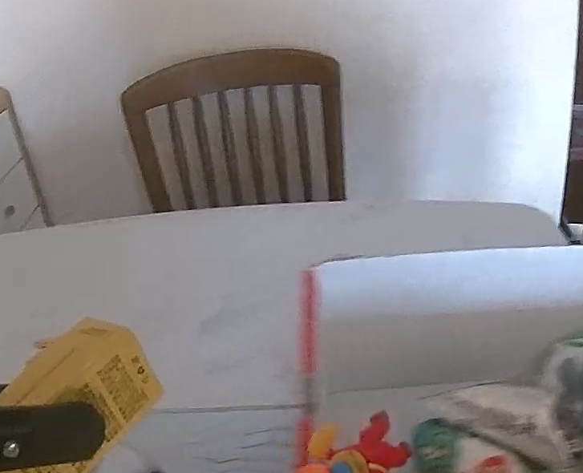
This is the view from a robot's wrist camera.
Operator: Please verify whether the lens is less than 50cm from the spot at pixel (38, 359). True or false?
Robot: True
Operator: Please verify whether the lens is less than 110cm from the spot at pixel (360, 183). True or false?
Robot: False
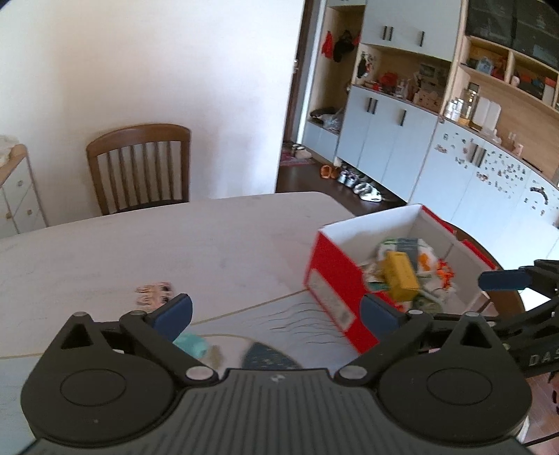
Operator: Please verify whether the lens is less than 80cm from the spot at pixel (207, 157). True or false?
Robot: False
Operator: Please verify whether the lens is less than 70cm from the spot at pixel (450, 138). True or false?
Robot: False
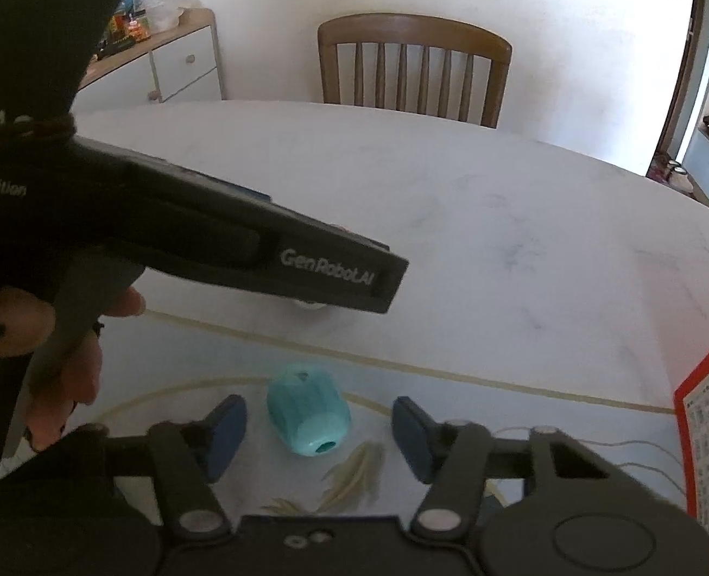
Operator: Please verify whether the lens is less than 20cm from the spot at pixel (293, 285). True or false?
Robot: True
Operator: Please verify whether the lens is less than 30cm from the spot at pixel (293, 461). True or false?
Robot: True
